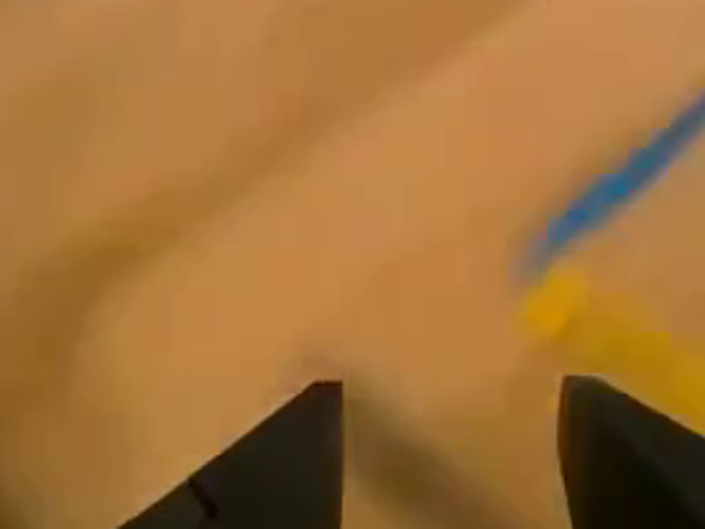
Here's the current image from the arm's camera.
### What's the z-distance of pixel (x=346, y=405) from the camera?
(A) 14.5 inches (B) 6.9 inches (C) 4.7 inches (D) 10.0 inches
(D)

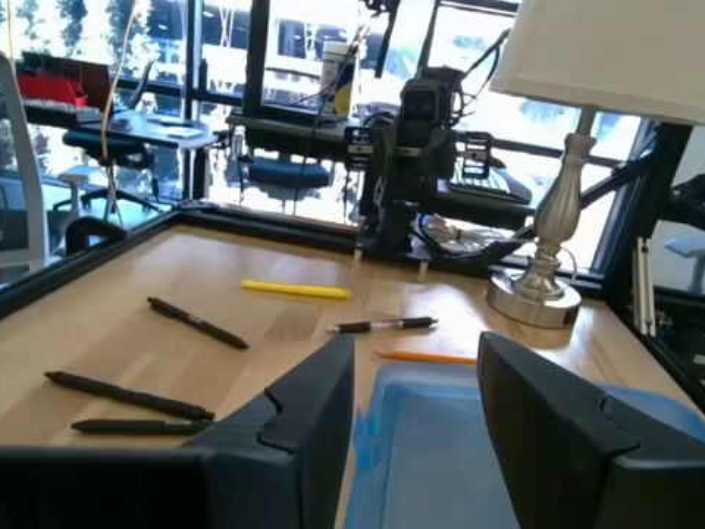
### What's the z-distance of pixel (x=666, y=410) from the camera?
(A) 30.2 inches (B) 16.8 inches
(B)

